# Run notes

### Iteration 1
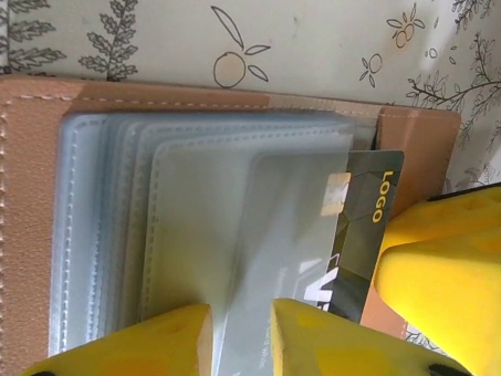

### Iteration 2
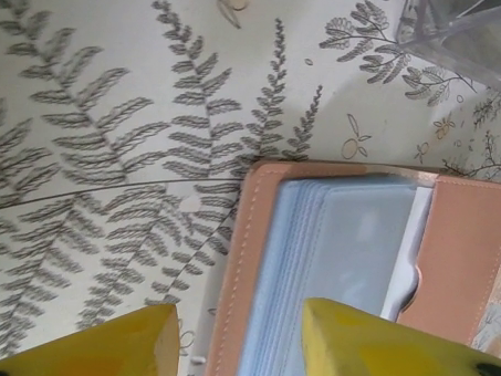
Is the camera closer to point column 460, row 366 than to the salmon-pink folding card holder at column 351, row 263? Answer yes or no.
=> Yes
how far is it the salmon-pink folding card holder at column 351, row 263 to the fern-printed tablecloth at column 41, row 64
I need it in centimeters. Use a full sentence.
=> Measured point to point, the salmon-pink folding card holder at column 351, row 263 and the fern-printed tablecloth at column 41, row 64 are 11.9 cm apart.
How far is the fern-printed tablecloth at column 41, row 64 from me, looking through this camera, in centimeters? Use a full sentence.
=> The fern-printed tablecloth at column 41, row 64 appears at a camera distance of 8.7 cm.
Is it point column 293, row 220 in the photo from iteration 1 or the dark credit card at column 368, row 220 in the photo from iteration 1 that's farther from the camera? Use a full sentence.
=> As for point column 293, row 220 in the photo from iteration 1 and the dark credit card at column 368, row 220 in the photo from iteration 1, the farther away is the dark credit card at column 368, row 220 in the photo from iteration 1.
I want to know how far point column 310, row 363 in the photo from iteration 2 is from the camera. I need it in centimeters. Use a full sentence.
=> The distance from the camera to point column 310, row 363 in the photo from iteration 2 is 8.8 cm.
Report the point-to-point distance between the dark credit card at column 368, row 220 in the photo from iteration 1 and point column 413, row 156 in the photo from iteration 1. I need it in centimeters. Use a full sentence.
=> distance from the dark credit card at column 368, row 220 in the photo from iteration 1 to point column 413, row 156 in the photo from iteration 1 is roughly 3.4 cm
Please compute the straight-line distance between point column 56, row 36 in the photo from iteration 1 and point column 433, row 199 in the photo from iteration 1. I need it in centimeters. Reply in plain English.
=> Straight-line distance, point column 56, row 36 in the photo from iteration 1 to point column 433, row 199 in the photo from iteration 1: 14.0 cm.
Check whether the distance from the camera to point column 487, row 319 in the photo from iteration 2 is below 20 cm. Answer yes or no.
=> No
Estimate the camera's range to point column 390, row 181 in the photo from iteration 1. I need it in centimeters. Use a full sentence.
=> Point column 390, row 181 in the photo from iteration 1 is at a depth of 13.1 cm.
